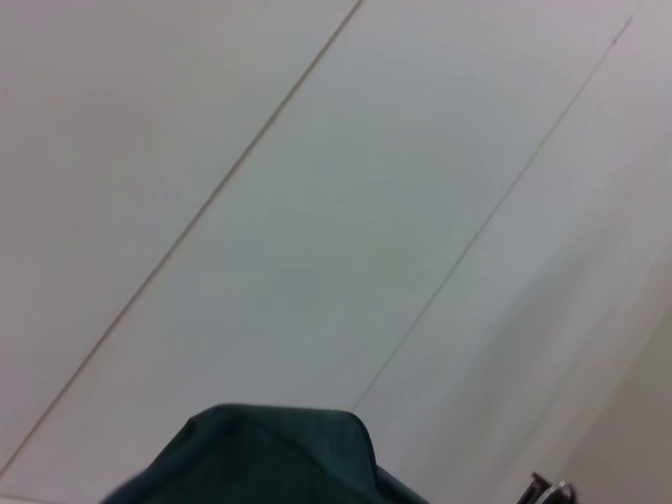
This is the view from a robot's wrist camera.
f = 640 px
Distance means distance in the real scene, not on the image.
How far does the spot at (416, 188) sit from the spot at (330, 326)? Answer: My estimate is 16.8 cm.
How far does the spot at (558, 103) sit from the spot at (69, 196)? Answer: My estimate is 61.1 cm.
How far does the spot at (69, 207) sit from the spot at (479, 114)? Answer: My estimate is 44.2 cm.
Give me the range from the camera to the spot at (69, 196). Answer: Looks like 40.7 cm.
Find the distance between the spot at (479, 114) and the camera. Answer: Around 68.5 cm.
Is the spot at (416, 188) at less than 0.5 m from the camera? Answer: No.
